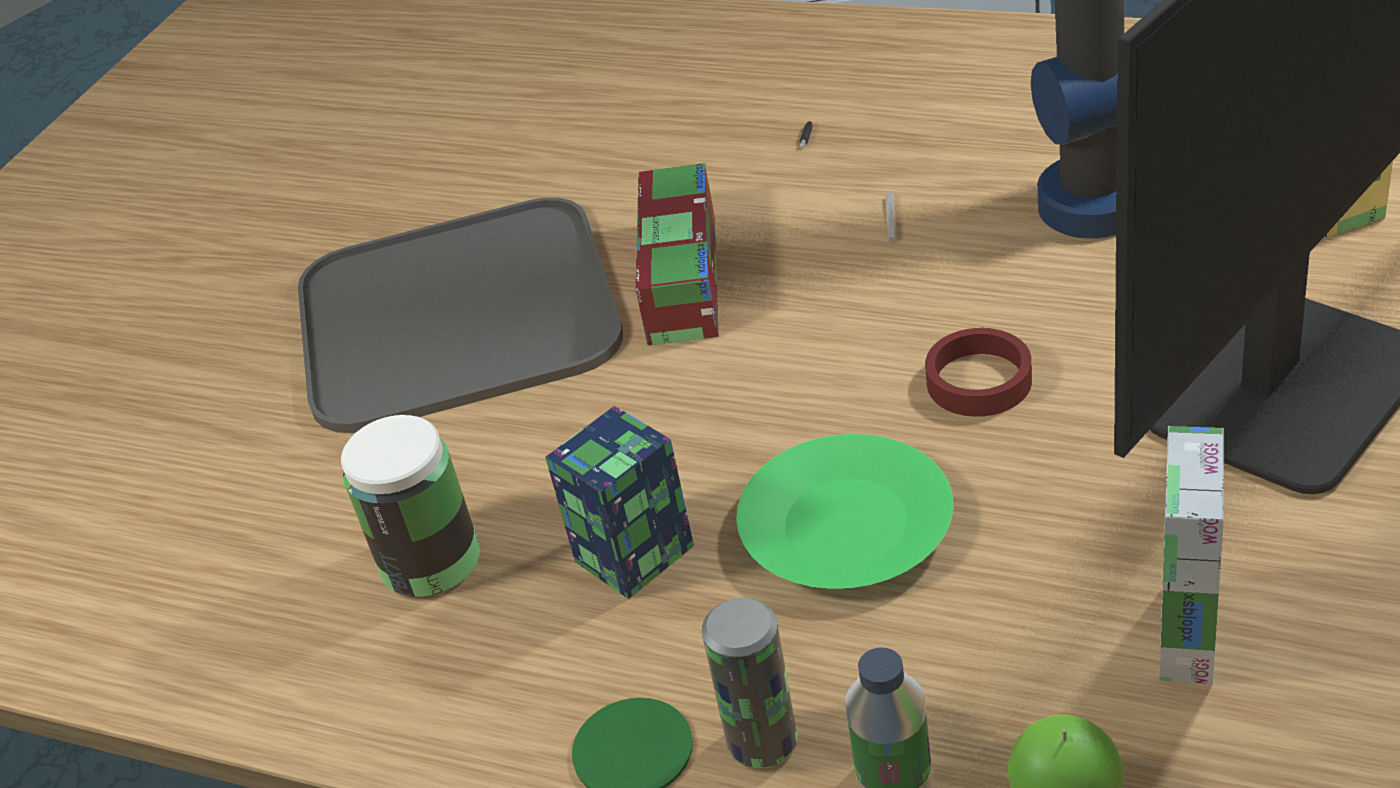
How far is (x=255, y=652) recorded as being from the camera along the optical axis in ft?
4.712

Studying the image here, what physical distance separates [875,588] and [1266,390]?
1.252 feet

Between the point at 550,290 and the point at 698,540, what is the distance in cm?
39.8

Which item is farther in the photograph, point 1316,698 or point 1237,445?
point 1237,445

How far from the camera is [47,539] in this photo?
62.27 inches

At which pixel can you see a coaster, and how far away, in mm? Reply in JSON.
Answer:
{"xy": [632, 745], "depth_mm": 1301}

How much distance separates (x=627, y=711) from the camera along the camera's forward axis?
1.326 m

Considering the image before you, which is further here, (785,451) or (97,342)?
(97,342)

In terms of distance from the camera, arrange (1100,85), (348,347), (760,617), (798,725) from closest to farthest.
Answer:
1. (760,617)
2. (798,725)
3. (1100,85)
4. (348,347)

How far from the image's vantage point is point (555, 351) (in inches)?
65.88

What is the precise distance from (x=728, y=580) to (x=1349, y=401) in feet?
1.773

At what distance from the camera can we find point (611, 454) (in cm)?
136.9

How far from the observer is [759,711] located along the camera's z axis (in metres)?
1.225

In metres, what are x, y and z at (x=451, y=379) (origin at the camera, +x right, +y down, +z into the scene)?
(-0.238, -0.014, 1.665)

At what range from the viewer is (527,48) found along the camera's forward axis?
2.138 metres

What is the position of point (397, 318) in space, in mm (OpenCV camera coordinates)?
(-305, -76, 1752)

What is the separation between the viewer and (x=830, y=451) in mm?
1493

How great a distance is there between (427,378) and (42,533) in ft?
1.236

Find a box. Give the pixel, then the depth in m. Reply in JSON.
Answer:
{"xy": [676, 255], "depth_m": 1.649}
